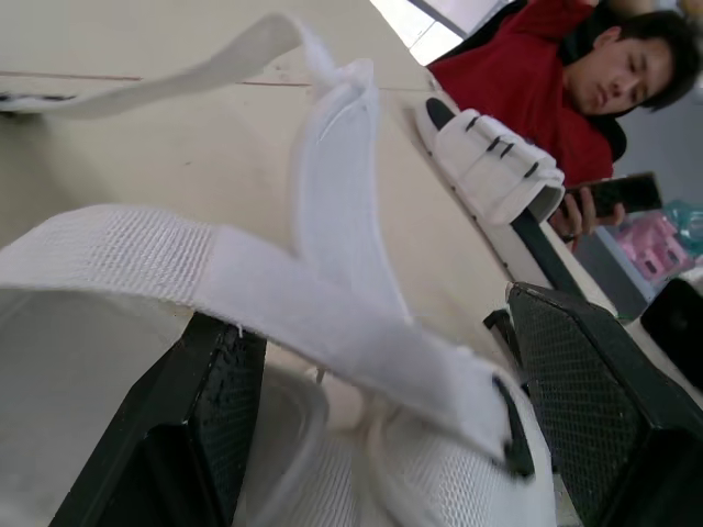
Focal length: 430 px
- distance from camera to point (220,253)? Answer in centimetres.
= 7.3
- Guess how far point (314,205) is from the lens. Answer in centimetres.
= 9.7
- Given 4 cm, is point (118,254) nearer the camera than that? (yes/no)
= No
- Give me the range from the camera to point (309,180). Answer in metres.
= 0.094
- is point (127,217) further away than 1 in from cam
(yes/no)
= Yes
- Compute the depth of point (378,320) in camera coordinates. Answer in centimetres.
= 8.3
